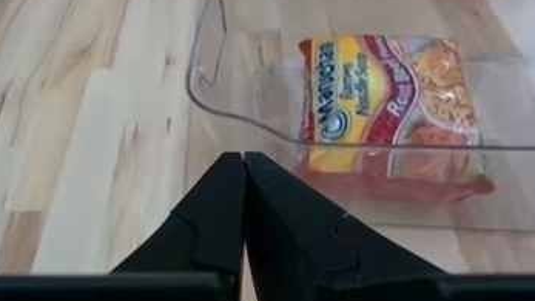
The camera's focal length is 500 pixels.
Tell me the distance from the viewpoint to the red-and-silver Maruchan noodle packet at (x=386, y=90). about 32.7 cm
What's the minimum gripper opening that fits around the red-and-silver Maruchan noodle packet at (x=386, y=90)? about 10.3 cm
